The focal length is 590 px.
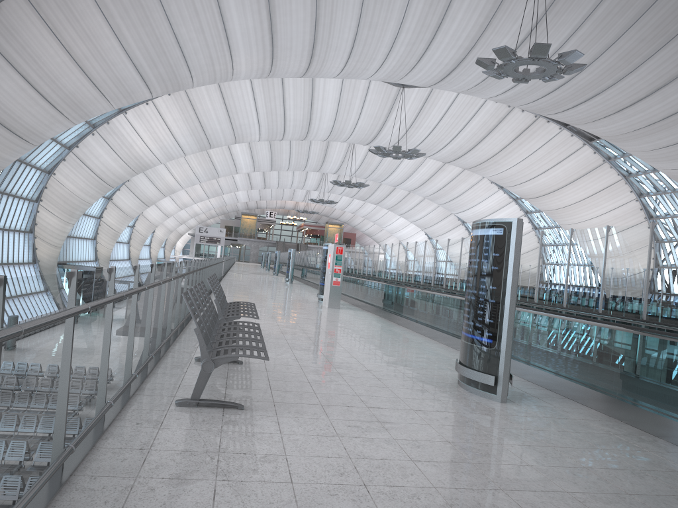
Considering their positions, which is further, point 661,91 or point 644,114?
point 644,114

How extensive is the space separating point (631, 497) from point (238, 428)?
2.58m

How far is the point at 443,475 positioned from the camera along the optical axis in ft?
11.9

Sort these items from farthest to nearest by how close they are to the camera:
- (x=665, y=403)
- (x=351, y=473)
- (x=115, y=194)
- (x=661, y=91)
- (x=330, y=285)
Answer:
1. (x=115, y=194)
2. (x=661, y=91)
3. (x=330, y=285)
4. (x=665, y=403)
5. (x=351, y=473)

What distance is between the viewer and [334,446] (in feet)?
13.1

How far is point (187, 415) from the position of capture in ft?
14.5

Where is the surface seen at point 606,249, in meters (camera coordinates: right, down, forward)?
(3.98, -0.06, 8.75)

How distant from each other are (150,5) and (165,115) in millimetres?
18255

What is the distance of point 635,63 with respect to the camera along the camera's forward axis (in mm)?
27959

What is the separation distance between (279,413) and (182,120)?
40.5 m

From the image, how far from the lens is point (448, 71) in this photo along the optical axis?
30937 millimetres

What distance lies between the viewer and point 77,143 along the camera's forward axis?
40.2m

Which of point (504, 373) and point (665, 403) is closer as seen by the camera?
point (665, 403)

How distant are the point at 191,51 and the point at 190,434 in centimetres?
2559

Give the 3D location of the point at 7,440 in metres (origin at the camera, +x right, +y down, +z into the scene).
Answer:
(-1.37, 0.77, 2.43)

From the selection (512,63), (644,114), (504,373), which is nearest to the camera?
(504,373)

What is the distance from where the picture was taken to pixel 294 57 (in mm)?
29016

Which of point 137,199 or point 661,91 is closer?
point 661,91

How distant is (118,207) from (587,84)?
4713 cm

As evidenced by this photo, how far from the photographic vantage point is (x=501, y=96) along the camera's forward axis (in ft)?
111

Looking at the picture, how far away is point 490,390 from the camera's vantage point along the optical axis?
6037 mm

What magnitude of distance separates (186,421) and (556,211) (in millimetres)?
52239

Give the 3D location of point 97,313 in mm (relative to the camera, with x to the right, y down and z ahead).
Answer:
(-1566, 385, 3810)
